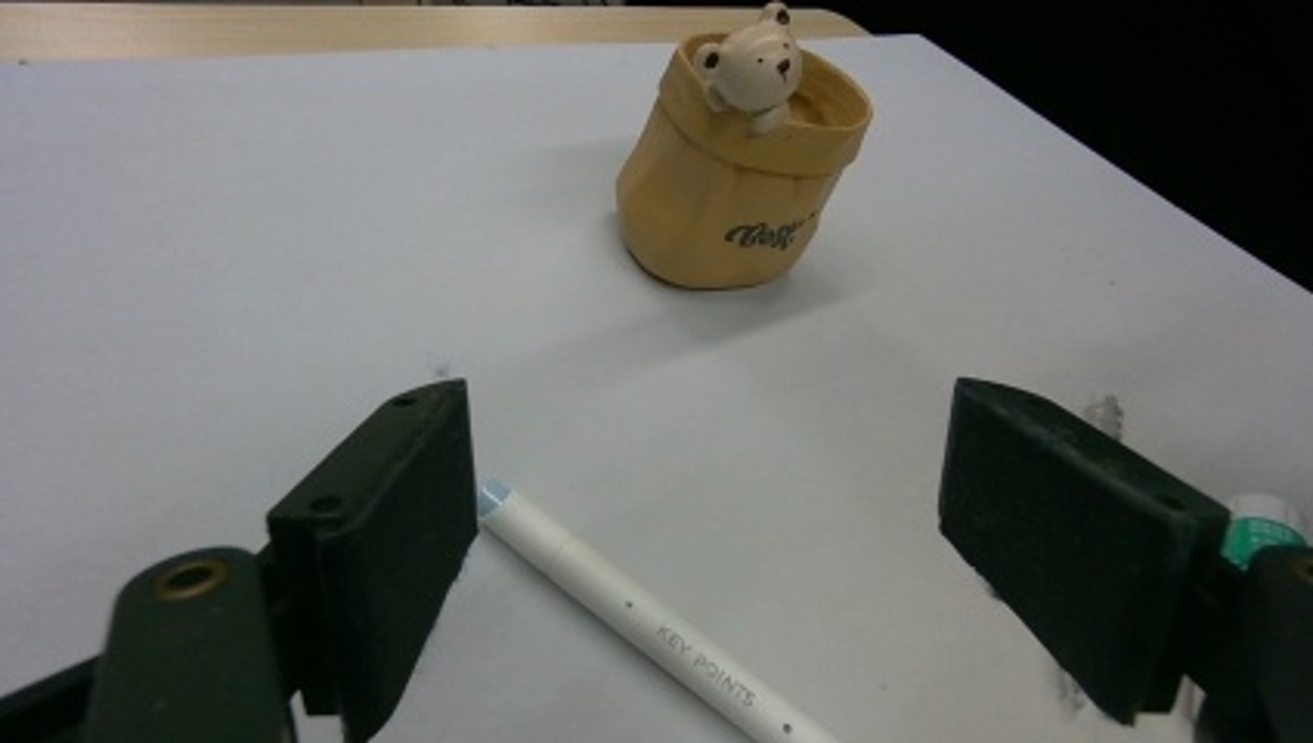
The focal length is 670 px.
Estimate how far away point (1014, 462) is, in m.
0.083
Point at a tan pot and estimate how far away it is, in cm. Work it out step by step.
Position in the image: (723, 190)
Endpoints: (645, 125), (823, 205)
Size in pixels = √((823 - 645)² + (205 - 125)²) = 195 px
True size ≈ 7.4 cm
Depth = focal length × true size / size in pixels = 670 × 7.4 / 195 = 25.4 cm
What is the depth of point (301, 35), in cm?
36.4
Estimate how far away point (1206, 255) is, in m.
0.429
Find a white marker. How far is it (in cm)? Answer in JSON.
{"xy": [648, 626], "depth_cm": 16.9}
